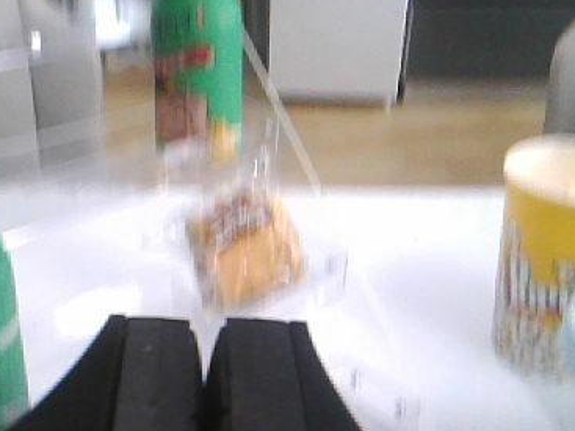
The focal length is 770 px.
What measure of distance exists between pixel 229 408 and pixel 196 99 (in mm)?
457

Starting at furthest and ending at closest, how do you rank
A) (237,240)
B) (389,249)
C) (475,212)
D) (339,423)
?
(475,212) → (389,249) → (237,240) → (339,423)

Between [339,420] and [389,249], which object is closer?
[339,420]

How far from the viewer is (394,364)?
0.677m

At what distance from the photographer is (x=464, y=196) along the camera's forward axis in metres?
0.972

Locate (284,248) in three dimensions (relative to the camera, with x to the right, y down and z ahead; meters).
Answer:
(-0.002, 0.024, 0.557)

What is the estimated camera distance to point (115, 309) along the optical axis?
721 millimetres

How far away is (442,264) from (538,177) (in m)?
0.225

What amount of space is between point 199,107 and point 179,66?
33 mm

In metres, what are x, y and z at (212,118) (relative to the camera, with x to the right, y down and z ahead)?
(-0.053, -0.069, 0.542)

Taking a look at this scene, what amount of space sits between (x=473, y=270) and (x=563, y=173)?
0.201 m

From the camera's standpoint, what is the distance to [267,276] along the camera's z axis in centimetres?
54.8

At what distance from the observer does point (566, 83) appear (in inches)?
63.72

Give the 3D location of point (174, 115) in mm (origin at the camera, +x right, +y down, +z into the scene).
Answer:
(-80, -71, 538)

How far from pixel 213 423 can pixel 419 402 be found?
22.43 inches

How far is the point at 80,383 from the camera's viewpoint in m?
0.091

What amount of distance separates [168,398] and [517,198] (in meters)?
0.551

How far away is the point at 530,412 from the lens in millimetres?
635

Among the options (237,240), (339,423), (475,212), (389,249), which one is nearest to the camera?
(339,423)

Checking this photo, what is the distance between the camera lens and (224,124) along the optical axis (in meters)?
0.551

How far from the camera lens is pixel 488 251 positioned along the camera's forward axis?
2.805 feet

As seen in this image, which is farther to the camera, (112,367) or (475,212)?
(475,212)
